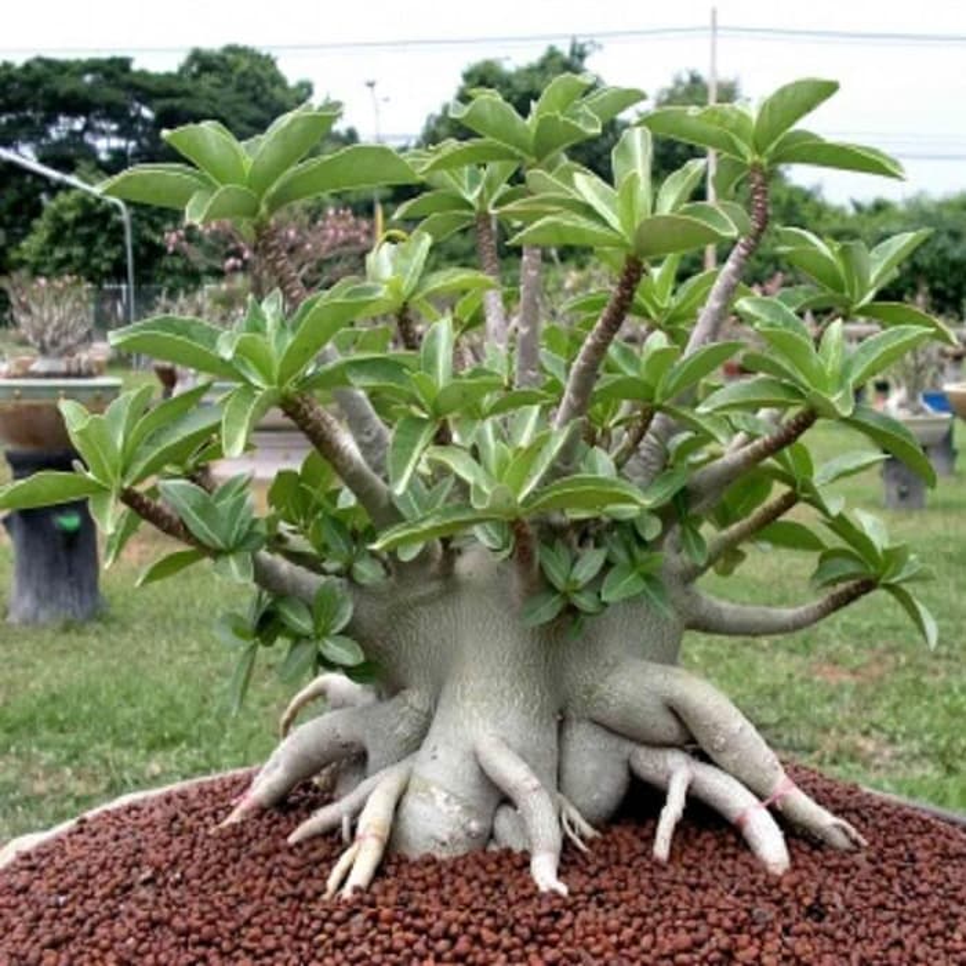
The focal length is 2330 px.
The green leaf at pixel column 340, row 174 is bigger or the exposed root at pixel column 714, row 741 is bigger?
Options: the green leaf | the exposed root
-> the exposed root
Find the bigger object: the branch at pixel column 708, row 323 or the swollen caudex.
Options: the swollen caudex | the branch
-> the swollen caudex
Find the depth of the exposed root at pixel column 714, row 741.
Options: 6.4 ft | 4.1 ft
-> 6.4 ft
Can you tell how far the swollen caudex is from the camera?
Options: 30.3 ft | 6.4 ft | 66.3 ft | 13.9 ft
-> 6.4 ft
